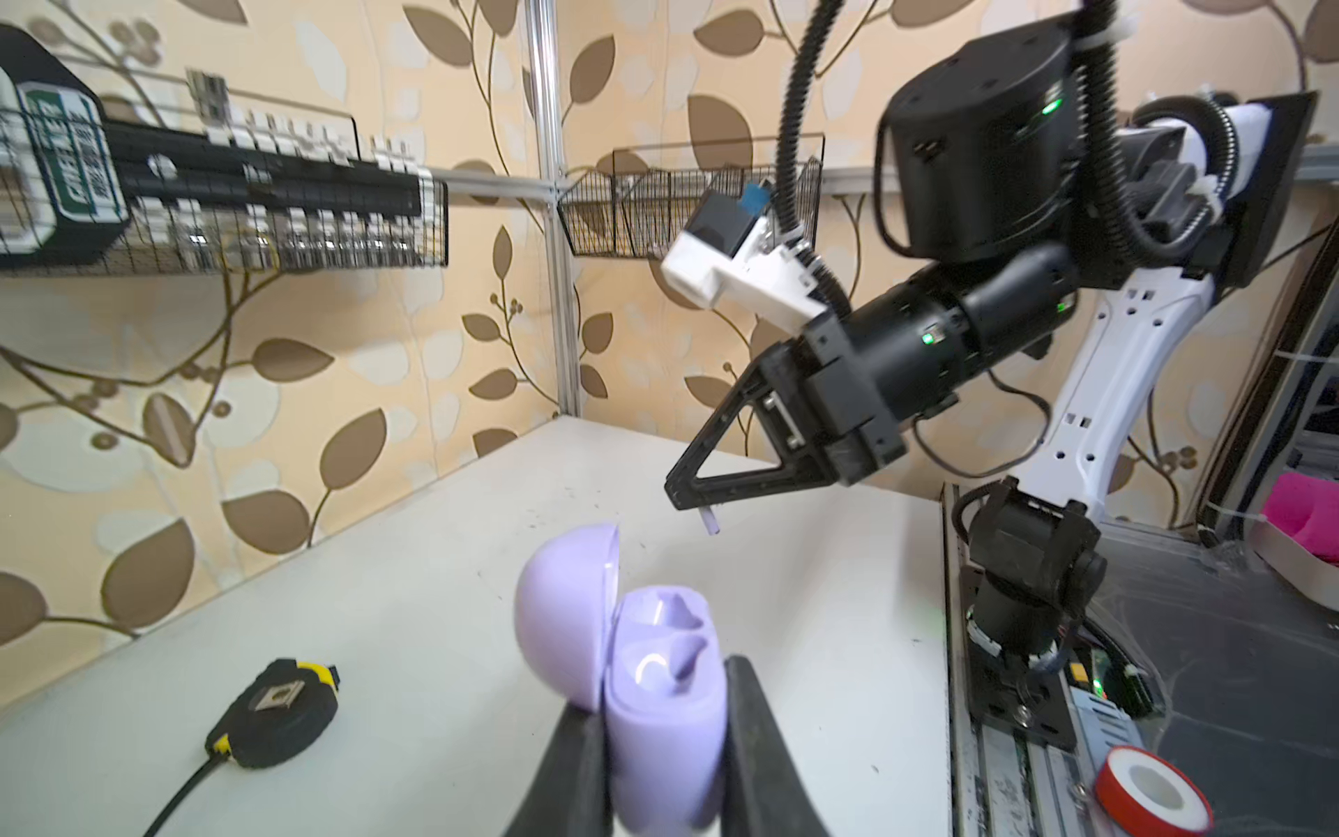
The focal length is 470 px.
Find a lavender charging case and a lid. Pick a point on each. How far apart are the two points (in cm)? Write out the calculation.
Lavender charging case: at (630, 658), depth ≈ 7.3 cm
Lid: at (569, 577), depth ≈ 7.7 cm
Gap in the image plane ≈ 1.5 cm
Depth gap = 7.7 - 7.3 = 0.4 cm
Distance = sqrt(gap in the image plane^2 + depth gap^2) = sqrt(1.5^2 + 0.4^2) = 1.6 cm
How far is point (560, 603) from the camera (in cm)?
7.4
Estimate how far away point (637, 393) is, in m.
0.956
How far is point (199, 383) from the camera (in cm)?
49.4
